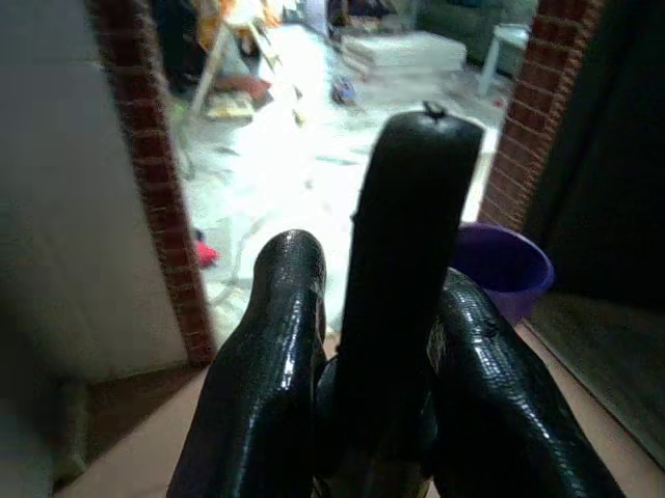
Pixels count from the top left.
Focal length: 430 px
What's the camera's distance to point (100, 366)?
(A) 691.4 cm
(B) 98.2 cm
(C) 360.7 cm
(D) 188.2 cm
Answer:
B
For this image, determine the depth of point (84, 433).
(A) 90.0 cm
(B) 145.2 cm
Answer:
A
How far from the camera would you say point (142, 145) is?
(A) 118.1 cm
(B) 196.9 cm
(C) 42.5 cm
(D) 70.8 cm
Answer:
D
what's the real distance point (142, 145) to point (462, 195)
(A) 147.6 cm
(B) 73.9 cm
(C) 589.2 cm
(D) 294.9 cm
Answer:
B
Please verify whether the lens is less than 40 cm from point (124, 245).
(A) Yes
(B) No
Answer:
B
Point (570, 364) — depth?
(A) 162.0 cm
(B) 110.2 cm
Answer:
B
